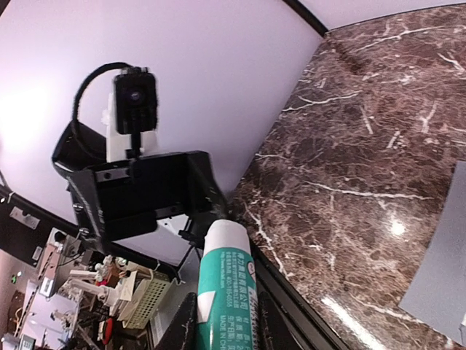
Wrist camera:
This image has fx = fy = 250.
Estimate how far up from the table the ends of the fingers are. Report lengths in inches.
12
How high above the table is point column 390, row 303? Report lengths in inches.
0
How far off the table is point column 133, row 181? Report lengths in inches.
13
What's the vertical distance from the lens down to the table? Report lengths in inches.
14
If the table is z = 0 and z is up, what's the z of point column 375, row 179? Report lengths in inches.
0
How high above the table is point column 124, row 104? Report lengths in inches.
15
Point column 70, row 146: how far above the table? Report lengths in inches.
16
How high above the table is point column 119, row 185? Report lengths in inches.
13
